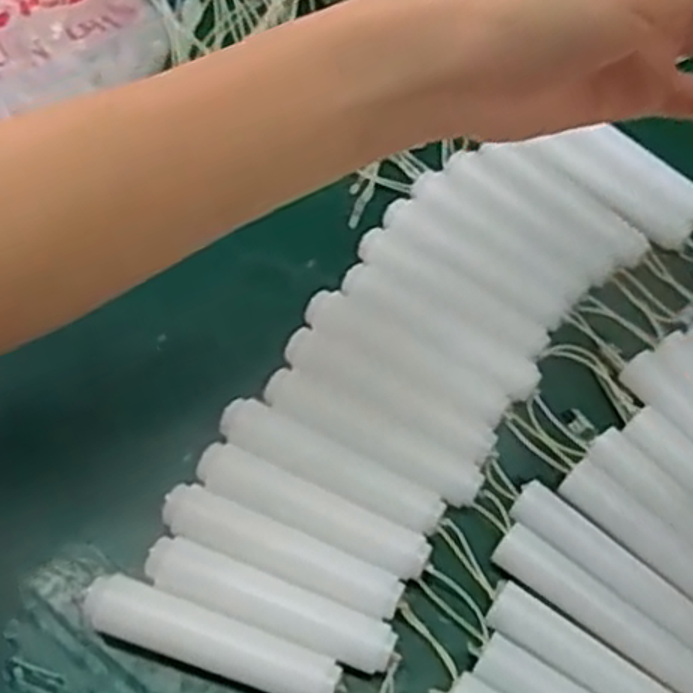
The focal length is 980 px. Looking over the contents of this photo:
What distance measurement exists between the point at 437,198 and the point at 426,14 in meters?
0.156

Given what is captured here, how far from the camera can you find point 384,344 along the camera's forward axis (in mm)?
396

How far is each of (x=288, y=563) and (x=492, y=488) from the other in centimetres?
8.0

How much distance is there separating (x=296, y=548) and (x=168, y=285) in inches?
5.27

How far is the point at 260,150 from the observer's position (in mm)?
305

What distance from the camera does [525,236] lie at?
16.63 inches

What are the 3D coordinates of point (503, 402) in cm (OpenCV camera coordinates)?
(6.2, 2.2, 38.1)

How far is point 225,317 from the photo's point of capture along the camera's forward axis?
0.422 meters

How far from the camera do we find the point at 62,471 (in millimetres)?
407

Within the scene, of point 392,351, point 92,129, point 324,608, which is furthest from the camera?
point 392,351

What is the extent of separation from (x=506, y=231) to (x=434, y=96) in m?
0.143

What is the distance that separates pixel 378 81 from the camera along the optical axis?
0.292 m

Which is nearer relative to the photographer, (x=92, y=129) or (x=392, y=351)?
(x=92, y=129)

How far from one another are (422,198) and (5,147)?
0.188m

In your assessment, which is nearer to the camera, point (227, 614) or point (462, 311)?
point (227, 614)

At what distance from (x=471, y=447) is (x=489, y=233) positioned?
0.340 feet

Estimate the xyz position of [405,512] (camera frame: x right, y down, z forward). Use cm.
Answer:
(2.2, 6.0, 35.7)

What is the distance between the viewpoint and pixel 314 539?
0.352 m

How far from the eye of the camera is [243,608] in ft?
1.108

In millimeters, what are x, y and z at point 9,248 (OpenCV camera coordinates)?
(-107, -31, 318)

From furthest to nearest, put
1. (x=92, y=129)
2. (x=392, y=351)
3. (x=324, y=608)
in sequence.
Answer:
(x=392, y=351) → (x=324, y=608) → (x=92, y=129)

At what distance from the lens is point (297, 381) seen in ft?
1.264

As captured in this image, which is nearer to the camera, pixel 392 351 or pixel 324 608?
pixel 324 608
